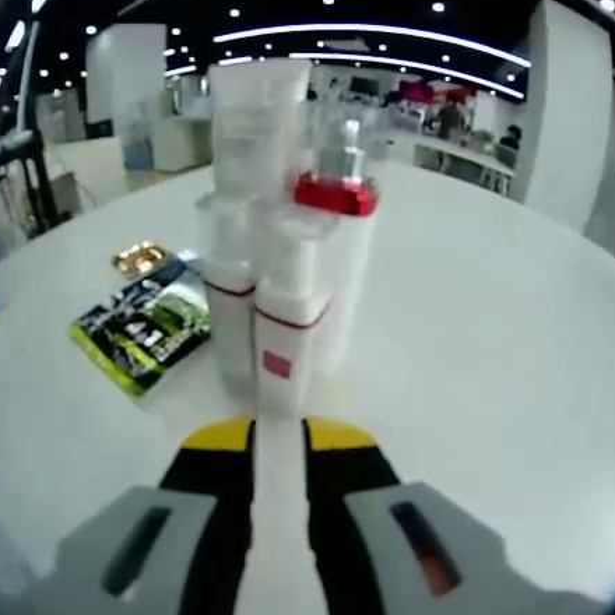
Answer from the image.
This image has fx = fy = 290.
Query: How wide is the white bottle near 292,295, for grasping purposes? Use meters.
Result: I'd say 0.029 m.
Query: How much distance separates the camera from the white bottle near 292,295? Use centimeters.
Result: The camera is 11.6 cm from the white bottle near 292,295.
